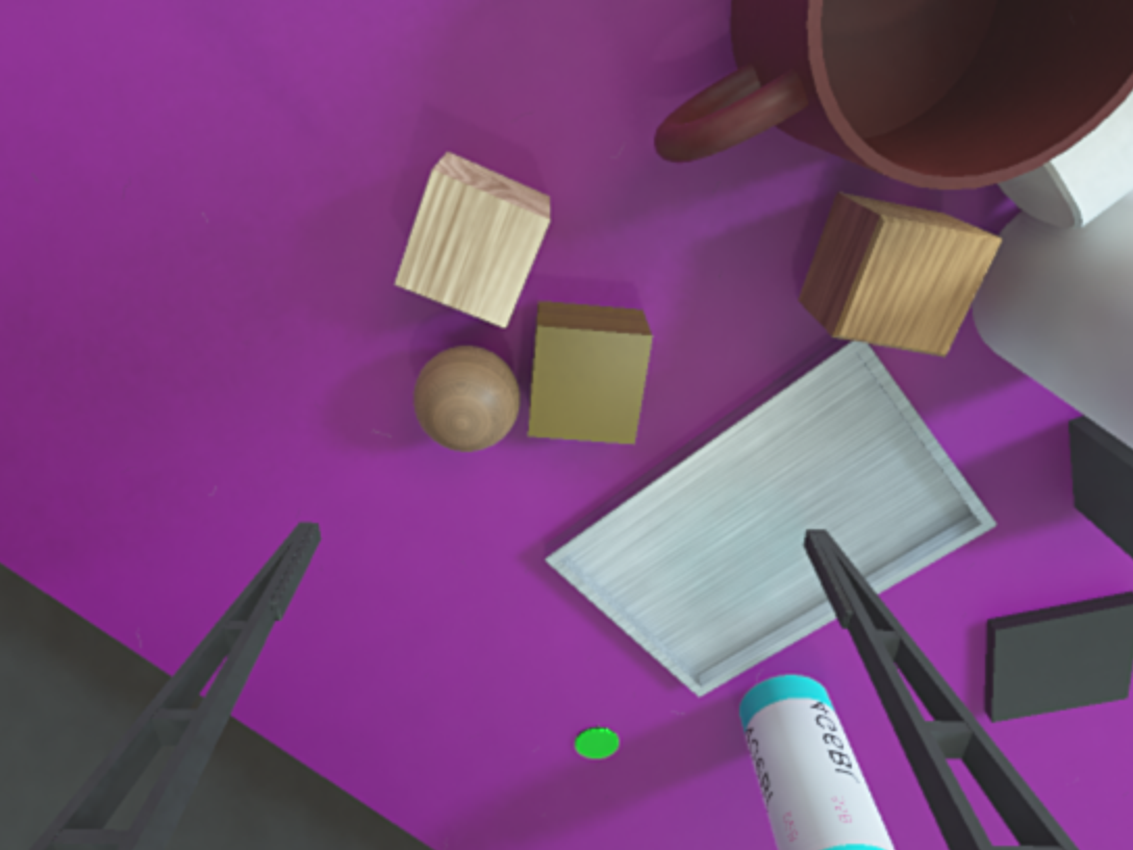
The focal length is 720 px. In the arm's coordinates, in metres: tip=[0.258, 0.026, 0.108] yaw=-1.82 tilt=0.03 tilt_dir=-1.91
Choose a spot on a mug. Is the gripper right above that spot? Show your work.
Mug: pixel (938, 46)
Where the gripper would land: (553, 301)
Gap right in the image ≈ 0.123 m
Gap up in the image ≈ 0.086 m
Image right, in the arm's axes = (cos(yaw), sin(yaw)) = (cos(-1.82), sin(-1.82)) = (-0.247, -0.969)
Image up, in the arm's axes = (-sin(yaw), cos(yaw)) = (0.969, -0.247)
Move = gap right × image right + gap up × image up = 0.123 × (-0.247, -0.969) + 0.086 × (0.969, -0.247) = (0.053, -0.140) m
Goal = tip + move = (0.258, 0.026) + (0.053, -0.140) = (0.311, -0.114) m
Distance to move = √(0.053² + (-0.140)²) = 0.150 m
Lined up (within 0.02 m)? 0.150 ≥ 0.02, so no
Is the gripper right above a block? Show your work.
Block: pixel (588, 371)
Where the gripper would land: (553, 301)
Gap right in the image ≈ 0.011 m
Gap up in the image ≈ -0.017 m
Image right, in the arm's axes = (cos(yaw), sin(yaw)) = (cos(-1.82), sin(-1.82)) = (-0.247, -0.969)
Image up, in the arm's axes = (-sin(yaw), cos(yaw)) = (0.969, -0.247)
Move = gap right × image right + gap up × image up = 0.011 × (-0.247, -0.969) + (-0.017) × (0.969, -0.247) = (-0.019, -0.006) m
Goal = tip + move = (0.258, 0.026) + (-0.019, -0.006) = (0.239, 0.020) m
Distance to move = √((-0.019)² + (-0.006)²) = 0.01992 m
Lined up (within 0.02 m)? 0.01992 < 0.02, so yes
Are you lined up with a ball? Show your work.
Ball: pixel (465, 398)
Where the gripper would land: (553, 301)
Gap right in the image ≈ -0.031 m
Gap up in the image ≈ -0.022 m
Image right, in the arm's axes = (cos(yaw), sin(yaw)) = (cos(-1.82), sin(-1.82)) = (-0.247, -0.969)
Image up, in the arm's axes = (-sin(yaw), cos(yaw)) = (0.969, -0.247)
Move = gap right × image right + gap up × image up = -0.031 × (-0.247, -0.969) + (-0.022) × (0.969, -0.247) = (-0.014, 0.035) m
Goal = tip + move = (0.258, 0.026) + (-0.014, 0.035) = (0.244, 0.061) m
Distance to move = √((-0.014)² + 0.035²) = 0.038 m
Lined up (within 0.02 m)? 0.038 ≥ 0.02, so no
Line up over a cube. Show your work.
Cube: pixel (473, 240)
Where the gripper would land: (553, 301)
Gap right in the image ≈ -0.026 m
Gap up in the image ≈ 0.033 m
Image right, in the arm's axes = (cos(yaw), sin(yaw)) = (cos(-1.82), sin(-1.82)) = (-0.247, -0.969)
Image up, in the arm's axes = (-sin(yaw), cos(yaw)) = (0.969, -0.247)
Move = gap right × image right + gap up × image up = -0.026 × (-0.247, -0.969) + 0.033 × (0.969, -0.247) = (0.038, 0.017) m
Goal = tip + move = (0.258, 0.026) + (0.038, 0.017) = (0.296, 0.043) m
Distance to move = √(0.038² + 0.017²) = 0.042 m
Lined up already (within 0.02 m)? 0.042 ≥ 0.02, so no
